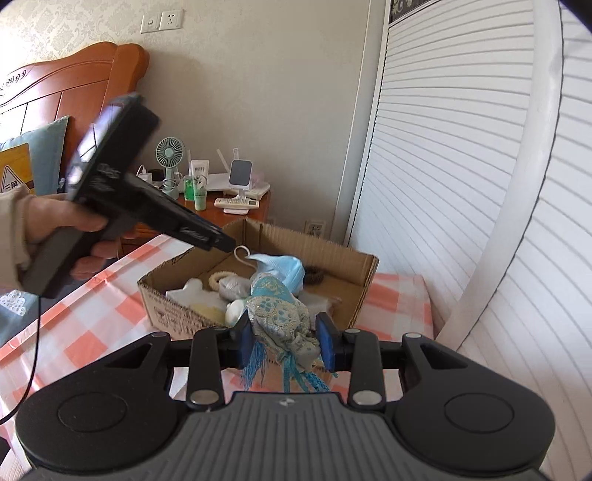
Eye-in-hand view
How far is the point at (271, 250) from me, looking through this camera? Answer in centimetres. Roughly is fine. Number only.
51
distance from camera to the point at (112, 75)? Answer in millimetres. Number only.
674
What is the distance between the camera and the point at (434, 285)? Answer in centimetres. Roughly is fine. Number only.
47
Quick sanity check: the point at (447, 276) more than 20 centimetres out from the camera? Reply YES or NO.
YES
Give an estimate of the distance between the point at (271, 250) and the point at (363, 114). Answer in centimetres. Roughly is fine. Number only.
71
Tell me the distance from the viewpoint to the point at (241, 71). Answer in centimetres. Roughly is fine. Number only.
82
